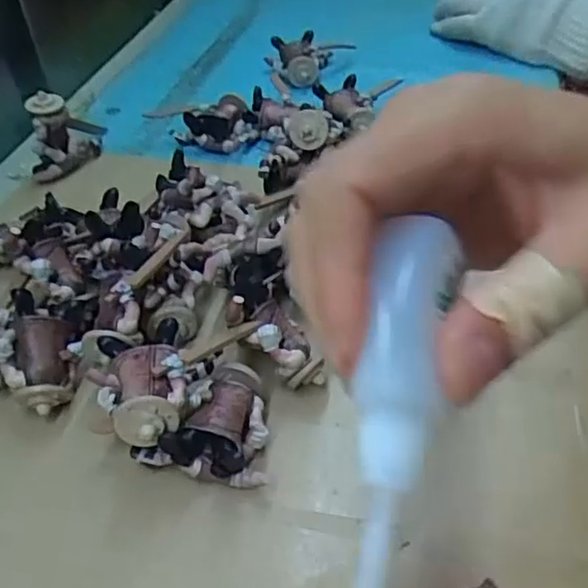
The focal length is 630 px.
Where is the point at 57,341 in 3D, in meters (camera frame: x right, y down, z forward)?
(-0.120, 0.024, 0.323)

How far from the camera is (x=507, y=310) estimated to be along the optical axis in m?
0.145

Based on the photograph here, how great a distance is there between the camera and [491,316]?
146 millimetres

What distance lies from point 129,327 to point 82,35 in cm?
129.5

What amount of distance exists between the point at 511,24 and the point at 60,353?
1.666ft

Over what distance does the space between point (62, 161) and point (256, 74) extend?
0.220 metres

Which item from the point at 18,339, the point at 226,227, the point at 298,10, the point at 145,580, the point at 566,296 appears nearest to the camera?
the point at 566,296

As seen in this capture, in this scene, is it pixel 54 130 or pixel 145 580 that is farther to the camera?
pixel 54 130

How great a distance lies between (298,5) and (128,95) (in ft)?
1.248

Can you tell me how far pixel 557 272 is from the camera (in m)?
0.145

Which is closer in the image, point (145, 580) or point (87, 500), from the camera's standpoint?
point (145, 580)

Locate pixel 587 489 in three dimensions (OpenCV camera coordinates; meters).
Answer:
(0.128, 0.085, 0.273)

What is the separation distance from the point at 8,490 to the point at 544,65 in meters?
0.560

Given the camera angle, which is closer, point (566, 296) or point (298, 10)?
point (566, 296)

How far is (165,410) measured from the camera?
0.887 feet

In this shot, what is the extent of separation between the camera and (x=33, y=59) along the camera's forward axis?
1.159 meters

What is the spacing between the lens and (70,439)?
0.315m

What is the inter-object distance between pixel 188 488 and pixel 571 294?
202mm

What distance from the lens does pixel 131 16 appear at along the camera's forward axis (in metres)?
1.408

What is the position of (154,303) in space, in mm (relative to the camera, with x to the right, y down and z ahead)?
(-73, 5, 334)

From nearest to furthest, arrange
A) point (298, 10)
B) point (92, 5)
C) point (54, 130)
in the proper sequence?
point (54, 130) < point (298, 10) < point (92, 5)

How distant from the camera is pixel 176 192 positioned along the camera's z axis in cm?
39.9

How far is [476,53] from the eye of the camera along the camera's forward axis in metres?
0.604
